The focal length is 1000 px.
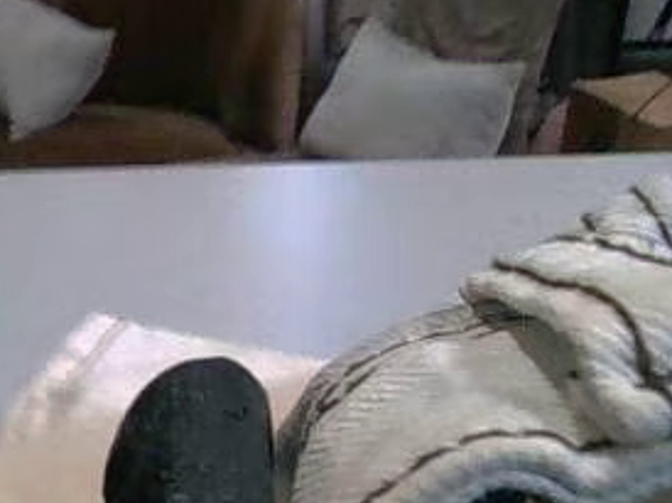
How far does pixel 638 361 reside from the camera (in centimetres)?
6.6

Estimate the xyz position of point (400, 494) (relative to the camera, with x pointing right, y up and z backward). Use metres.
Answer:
(0.004, -0.015, -0.061)

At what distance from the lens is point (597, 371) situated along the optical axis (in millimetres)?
65

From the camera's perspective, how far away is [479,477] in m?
0.061

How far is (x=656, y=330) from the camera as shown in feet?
0.224

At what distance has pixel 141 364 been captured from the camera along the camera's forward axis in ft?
1.329

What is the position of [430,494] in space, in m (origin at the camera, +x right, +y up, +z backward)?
(0.006, -0.015, -0.061)

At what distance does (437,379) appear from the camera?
7.3cm

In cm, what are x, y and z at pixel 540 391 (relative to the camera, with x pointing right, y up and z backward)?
(1.3, -0.9, -6.8)

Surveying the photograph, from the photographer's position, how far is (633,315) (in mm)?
70

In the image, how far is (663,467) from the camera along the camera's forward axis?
6.3 centimetres

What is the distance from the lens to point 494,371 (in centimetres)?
7.1
